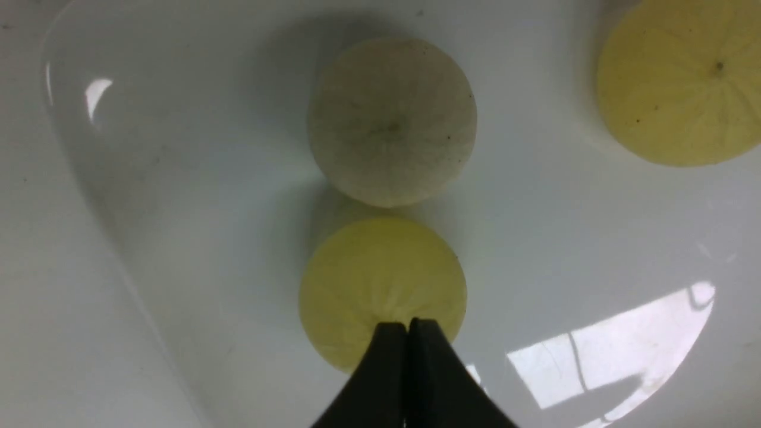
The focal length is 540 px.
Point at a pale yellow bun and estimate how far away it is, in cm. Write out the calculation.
Position in the image: (381, 286)
Edge pixels: (300, 313), (459, 264)
Apparent size = √((459 − 300)² + (313 − 264)²) = 166 px
True size ≈ 5.2 cm
Depth = focal length × true size ÷ apparent size = 540 × 5.2 ÷ 166 = 16.9 cm
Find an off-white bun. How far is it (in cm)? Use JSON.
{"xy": [393, 122], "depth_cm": 15.2}
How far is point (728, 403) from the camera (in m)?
0.209
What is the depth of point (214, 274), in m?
0.194
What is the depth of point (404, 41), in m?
0.157
